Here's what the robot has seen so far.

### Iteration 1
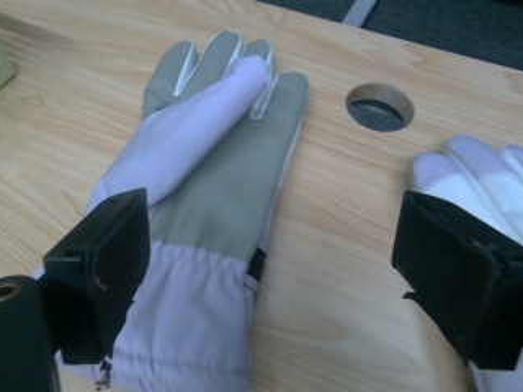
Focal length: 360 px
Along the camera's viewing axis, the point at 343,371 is 18 centimeters out.
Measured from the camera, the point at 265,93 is 24 centimeters away.
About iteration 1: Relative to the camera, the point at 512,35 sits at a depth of 127 centimeters.

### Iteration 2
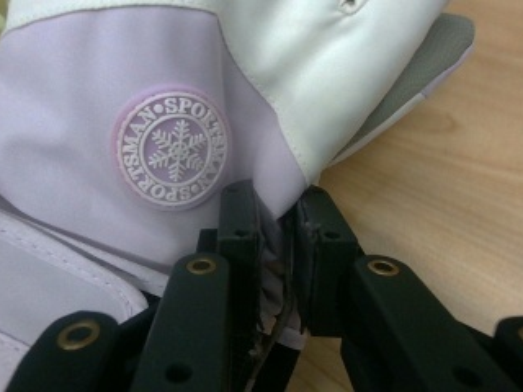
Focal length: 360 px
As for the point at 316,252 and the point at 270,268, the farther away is the point at 270,268.
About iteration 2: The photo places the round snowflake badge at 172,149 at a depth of 8 centimeters.
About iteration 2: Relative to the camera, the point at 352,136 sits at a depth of 10 centimeters.

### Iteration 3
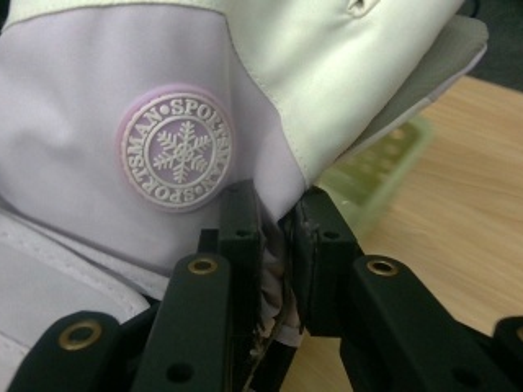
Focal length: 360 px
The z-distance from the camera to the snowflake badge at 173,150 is 9 centimeters.
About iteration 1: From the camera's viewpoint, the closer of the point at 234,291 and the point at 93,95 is the point at 234,291.

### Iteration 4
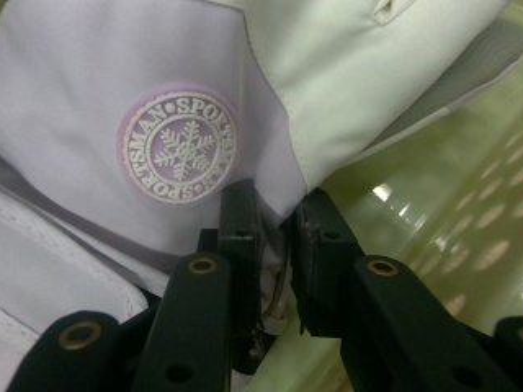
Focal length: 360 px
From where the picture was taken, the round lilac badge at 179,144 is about 8 centimeters away.
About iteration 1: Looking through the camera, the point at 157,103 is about 23 centimeters away.
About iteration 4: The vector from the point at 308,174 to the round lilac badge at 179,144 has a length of 3 centimeters.
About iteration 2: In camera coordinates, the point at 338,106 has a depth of 9 centimeters.
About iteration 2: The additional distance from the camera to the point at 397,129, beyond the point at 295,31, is 8 centimeters.
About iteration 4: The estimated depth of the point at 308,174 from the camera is 9 centimeters.
